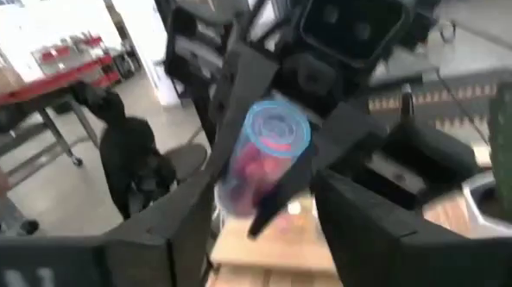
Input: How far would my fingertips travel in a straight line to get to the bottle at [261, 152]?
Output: Around 0.026 m to the bottle at [261, 152].
